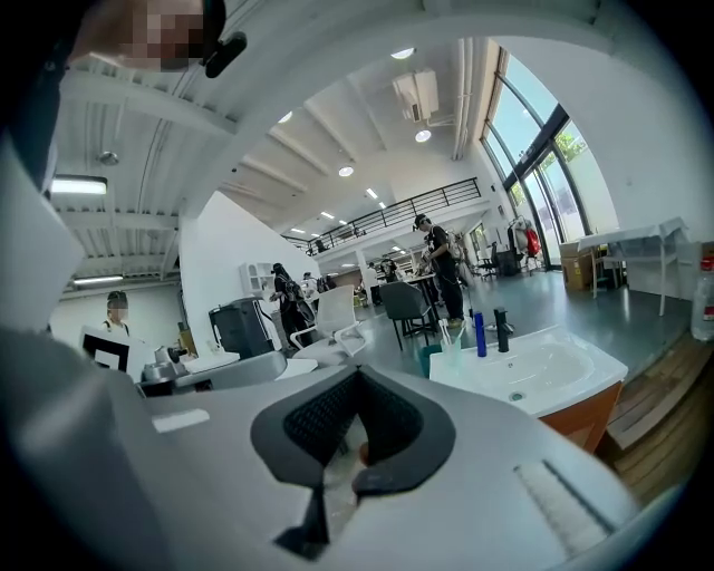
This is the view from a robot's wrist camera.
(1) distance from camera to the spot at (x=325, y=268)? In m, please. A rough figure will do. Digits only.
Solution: 7.4
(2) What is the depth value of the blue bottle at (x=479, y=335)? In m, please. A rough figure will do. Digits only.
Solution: 0.5
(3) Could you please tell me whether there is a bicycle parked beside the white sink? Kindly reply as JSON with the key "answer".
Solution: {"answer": "no"}
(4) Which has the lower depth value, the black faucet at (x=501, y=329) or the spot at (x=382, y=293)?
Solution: black faucet at (x=501, y=329)
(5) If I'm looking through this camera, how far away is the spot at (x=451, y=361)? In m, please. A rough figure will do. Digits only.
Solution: 0.5
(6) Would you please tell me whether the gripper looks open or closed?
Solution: The black jaws look partly open, with a gap between them.
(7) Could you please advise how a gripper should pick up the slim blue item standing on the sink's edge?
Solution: Grasp gently around its middle, keeping it upright.
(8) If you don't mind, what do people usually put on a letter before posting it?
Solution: A postage stamp.
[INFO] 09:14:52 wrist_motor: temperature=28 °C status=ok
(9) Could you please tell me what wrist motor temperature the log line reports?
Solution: The log line reports a wrist motor temperature of 28 °C.
